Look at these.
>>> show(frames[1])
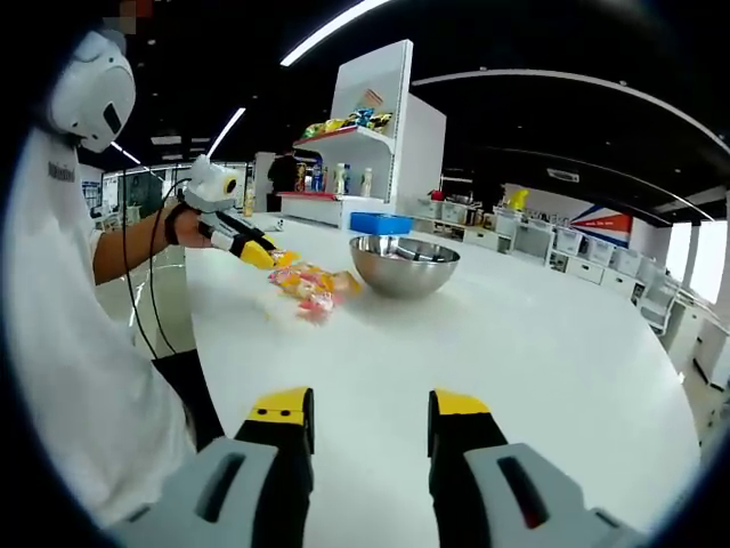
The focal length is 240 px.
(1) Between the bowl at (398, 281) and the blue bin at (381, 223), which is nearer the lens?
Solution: The bowl.
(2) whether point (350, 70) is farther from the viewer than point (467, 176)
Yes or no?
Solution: No.
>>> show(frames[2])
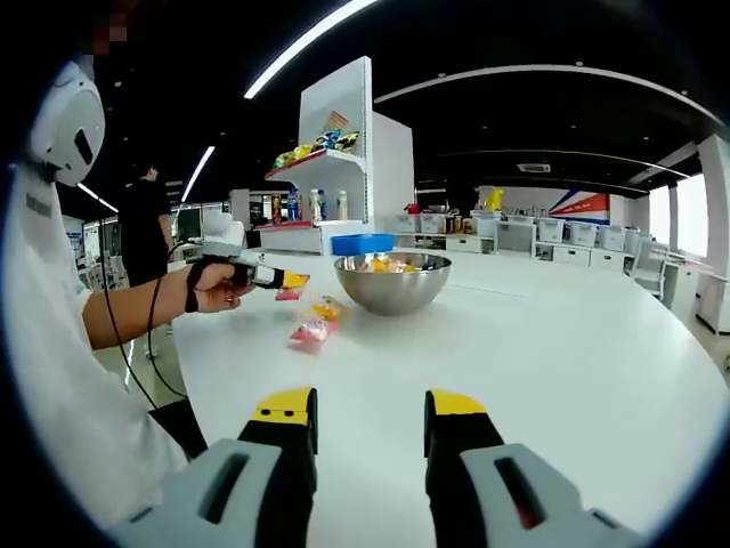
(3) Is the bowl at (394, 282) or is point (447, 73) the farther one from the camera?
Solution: Point (447, 73).
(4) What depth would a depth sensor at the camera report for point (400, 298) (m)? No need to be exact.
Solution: Approximately 0.3 m.
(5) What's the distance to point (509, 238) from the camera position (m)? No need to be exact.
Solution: Approximately 2.1 m.
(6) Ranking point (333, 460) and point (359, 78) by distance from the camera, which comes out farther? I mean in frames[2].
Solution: Point (359, 78).
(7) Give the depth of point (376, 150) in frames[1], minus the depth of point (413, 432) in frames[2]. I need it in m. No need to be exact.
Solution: 1.1 m.
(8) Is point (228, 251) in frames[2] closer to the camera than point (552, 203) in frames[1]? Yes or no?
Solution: Yes.
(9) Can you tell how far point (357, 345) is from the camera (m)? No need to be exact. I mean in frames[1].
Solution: Approximately 0.3 m.
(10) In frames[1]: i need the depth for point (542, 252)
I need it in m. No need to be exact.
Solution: Approximately 1.9 m.
